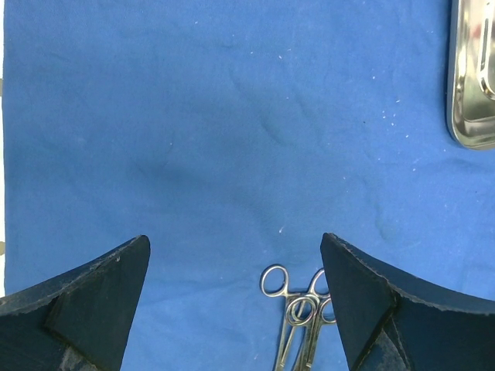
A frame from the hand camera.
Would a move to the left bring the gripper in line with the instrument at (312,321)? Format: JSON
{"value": false}

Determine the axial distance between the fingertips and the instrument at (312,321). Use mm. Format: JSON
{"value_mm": 7}

